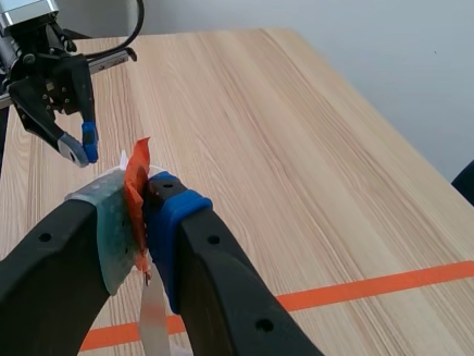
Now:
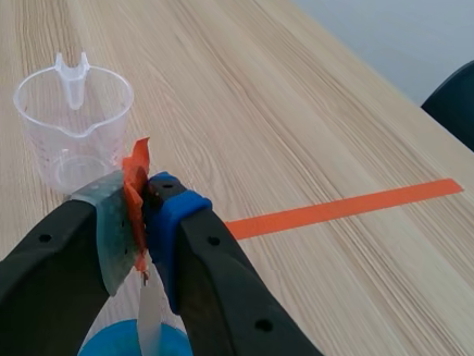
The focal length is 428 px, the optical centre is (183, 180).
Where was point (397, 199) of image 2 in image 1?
[416, 281]
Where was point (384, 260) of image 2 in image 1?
[397, 341]
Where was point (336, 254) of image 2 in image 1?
[353, 333]
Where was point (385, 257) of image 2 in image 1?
[398, 338]
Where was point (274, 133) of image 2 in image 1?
[307, 211]
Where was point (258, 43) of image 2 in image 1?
[298, 116]
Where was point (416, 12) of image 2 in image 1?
[463, 69]
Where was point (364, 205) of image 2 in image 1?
[384, 286]
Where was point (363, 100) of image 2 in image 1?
[394, 176]
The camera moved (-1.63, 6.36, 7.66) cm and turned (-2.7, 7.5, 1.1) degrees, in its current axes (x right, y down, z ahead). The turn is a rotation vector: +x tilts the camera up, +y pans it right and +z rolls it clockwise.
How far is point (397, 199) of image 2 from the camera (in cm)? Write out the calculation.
In image 1: (416, 281)
Lens distortion: small
With the camera's turn undone = (416, 281) rotated by (2.7, -7.5, -1.1) degrees = (348, 251)
Parallax in y = 251 - 199 = 52 px
Pixels from centre = 251 - 180 = 71 px
Depth = (focal length × move down - pixels from centre × move ahead) / parallax = (428 × 6.36 - 71 × 7.66) / 52 = (2722.08 - 543.86) / 52 = 2178.22 / 52 = 41.9 cm
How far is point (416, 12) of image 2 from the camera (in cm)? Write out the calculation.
In image 1: (463, 69)
Lens distortion: too large to triangulate
Depth ≈ 91.3 cm
